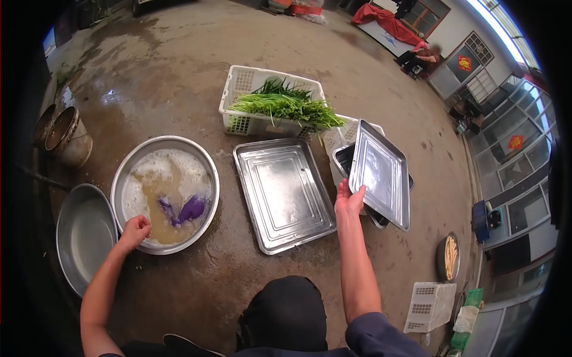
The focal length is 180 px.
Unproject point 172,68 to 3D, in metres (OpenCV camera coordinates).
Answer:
(-0.673, -0.687, 0.778)

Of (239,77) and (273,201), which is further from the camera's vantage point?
(239,77)

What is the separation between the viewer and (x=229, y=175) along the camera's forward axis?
2.240 ft

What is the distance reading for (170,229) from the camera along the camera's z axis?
489mm

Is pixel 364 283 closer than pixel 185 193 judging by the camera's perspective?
Yes

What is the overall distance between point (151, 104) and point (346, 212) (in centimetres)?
95.2

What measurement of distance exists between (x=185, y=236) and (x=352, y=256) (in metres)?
0.488

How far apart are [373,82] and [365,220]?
1.396 m

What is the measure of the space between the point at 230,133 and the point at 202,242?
1.494 ft

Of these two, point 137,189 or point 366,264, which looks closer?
point 366,264

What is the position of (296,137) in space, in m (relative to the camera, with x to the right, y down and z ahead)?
(0.050, -0.201, 0.783)

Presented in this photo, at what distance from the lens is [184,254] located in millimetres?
519

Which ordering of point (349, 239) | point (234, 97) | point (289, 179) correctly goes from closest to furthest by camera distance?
1. point (349, 239)
2. point (289, 179)
3. point (234, 97)

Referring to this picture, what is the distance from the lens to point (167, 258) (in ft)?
1.603

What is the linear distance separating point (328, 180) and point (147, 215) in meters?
0.740

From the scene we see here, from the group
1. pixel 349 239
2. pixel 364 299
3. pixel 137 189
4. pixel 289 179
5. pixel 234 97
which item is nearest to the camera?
pixel 364 299

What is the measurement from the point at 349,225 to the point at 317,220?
0.302 meters

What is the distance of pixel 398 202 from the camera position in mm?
637

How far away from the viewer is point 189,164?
587 millimetres

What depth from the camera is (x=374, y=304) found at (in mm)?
288

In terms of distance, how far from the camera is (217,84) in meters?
0.840

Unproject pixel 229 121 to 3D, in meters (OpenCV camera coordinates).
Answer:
(-0.222, -0.245, 0.675)

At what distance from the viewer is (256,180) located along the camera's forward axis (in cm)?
69.8
